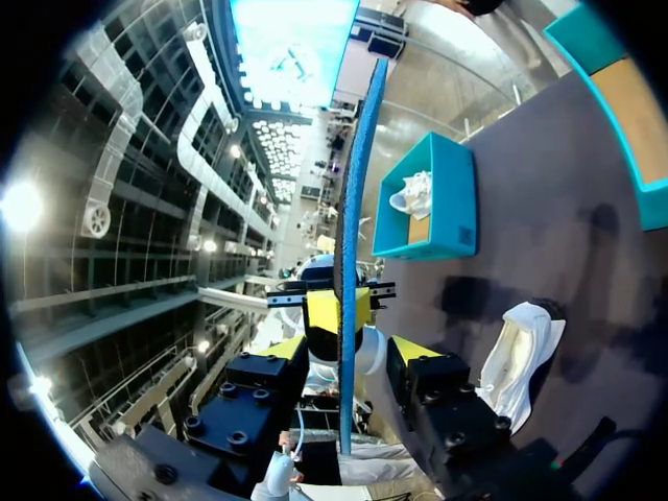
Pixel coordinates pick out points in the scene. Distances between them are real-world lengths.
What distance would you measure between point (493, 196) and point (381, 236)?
17.31 inches

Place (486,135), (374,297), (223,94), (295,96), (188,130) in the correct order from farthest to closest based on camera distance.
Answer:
(223,94) → (188,130) → (295,96) → (486,135) → (374,297)

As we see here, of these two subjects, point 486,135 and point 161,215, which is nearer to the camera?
point 486,135

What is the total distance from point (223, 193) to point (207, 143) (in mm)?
1648

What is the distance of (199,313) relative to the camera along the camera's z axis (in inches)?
209.73

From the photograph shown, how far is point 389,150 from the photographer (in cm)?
351.7

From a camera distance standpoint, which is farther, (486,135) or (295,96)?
(295,96)

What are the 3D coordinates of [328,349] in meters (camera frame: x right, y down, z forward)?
(-0.023, 0.105, 0.233)

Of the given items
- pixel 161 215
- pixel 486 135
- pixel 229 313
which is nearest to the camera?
pixel 486 135

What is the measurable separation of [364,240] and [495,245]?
12.240ft

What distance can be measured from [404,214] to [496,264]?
18.87 inches

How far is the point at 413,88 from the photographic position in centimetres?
268.4

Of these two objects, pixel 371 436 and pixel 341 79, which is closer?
pixel 371 436

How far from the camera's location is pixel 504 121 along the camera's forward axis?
35.9 cm

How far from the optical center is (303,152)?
21.969ft

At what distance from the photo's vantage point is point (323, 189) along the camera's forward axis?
687.6cm

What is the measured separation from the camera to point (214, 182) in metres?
4.946

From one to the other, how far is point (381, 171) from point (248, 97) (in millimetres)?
4938

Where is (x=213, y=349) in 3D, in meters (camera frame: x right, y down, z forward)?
(-4.419, 3.018, 5.735)

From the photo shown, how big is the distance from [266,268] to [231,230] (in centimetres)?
181.1

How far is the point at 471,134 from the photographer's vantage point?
1470mm

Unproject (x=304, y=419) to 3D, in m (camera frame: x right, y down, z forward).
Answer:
(-0.626, 2.283, 2.432)

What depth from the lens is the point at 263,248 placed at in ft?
23.277
